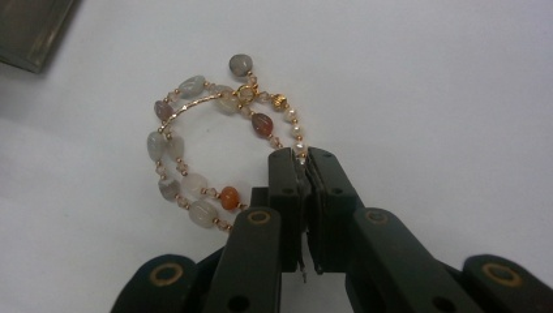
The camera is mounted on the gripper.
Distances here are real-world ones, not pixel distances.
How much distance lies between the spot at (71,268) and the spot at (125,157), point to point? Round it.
2 inches

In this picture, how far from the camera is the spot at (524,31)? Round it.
5 inches

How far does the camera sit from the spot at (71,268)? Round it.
5 inches

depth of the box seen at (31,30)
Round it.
5 inches

